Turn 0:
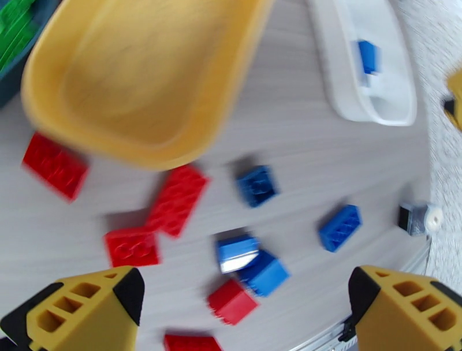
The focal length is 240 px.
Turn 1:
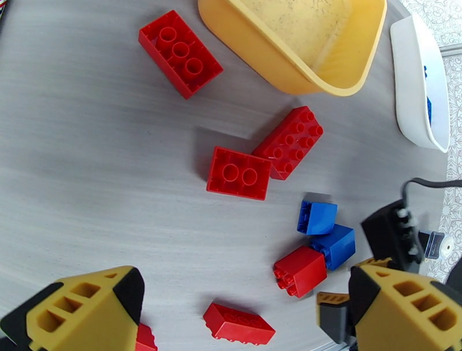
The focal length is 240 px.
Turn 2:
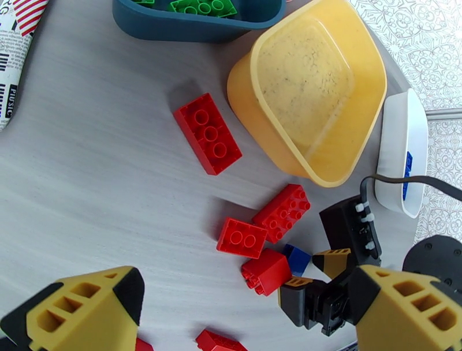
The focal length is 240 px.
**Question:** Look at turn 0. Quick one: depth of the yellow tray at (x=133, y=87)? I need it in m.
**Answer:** 0.196 metres

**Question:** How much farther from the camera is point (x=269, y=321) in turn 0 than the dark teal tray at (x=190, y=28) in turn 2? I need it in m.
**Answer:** 0.115 metres

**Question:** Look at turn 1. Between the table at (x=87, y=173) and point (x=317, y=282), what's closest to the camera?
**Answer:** the table at (x=87, y=173)

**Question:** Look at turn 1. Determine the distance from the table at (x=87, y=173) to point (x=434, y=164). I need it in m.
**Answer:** 0.648 metres

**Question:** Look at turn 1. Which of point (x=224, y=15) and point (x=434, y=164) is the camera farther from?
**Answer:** point (x=434, y=164)

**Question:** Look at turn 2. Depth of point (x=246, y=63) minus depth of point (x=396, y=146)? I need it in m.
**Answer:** -0.169 metres

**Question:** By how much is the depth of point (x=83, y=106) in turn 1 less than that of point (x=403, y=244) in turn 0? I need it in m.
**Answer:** 0.280 metres

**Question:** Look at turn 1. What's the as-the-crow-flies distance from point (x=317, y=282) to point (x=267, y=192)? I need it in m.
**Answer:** 0.104 metres

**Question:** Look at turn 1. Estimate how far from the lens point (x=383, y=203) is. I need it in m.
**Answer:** 0.308 metres

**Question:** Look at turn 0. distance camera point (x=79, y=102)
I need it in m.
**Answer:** 0.173 metres

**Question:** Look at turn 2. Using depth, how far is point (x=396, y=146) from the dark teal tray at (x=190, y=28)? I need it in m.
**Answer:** 0.371 metres

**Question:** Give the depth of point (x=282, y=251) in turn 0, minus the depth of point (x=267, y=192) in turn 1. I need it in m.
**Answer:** 0.059 metres

